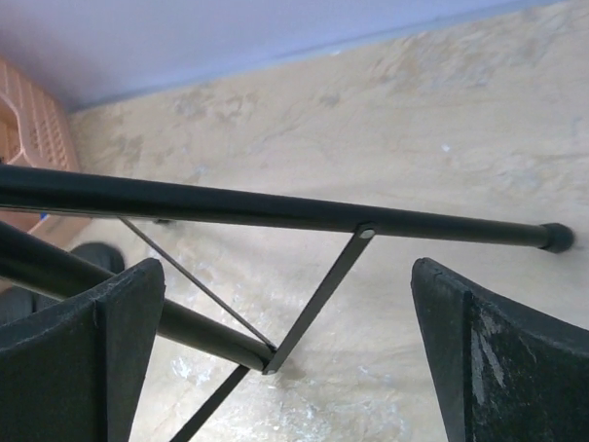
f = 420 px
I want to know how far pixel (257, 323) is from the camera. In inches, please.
13.5 in

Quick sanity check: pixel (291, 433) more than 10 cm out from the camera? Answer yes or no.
yes

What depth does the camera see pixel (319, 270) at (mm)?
341 mm

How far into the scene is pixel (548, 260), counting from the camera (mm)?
270 mm

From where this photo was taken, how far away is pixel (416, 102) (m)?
0.378 m

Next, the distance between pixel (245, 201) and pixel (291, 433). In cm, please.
20.2 cm

